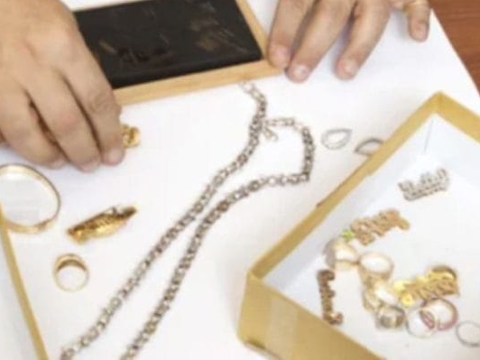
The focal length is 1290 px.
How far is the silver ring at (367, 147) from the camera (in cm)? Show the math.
Edge pixels: (357, 154), (380, 138)
True size ≈ 2.3 cm
Size in the image = √((380 - 357)² + (154 - 138)²) = 28 px
Distance = focal length · true size / size in the image = 1290 · 2.3 / 28 = 106.0 cm
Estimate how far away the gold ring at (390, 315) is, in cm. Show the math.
Edge pixels: (375, 318), (406, 318)
True size ≈ 2.3 cm
Size in the image = 406 - 375 = 31 px
Distance = focal length · true size / size in the image = 1290 · 2.3 / 31 = 95.7 cm
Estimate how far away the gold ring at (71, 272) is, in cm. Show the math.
Edge pixels: (71, 253), (71, 292)
True size ≈ 2.9 cm
Size in the image = 292 - 253 = 39 px
Distance = focal length · true size / size in the image = 1290 · 2.9 / 39 = 95.9 cm
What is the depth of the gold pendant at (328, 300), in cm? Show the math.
Edge pixels: (324, 268), (334, 325)
True size ≈ 4.3 cm
Size in the image = √((334 - 324)² + (325 - 268)²) = 58 px
Distance = focal length · true size / size in the image = 1290 · 4.3 / 58 = 95.6 cm
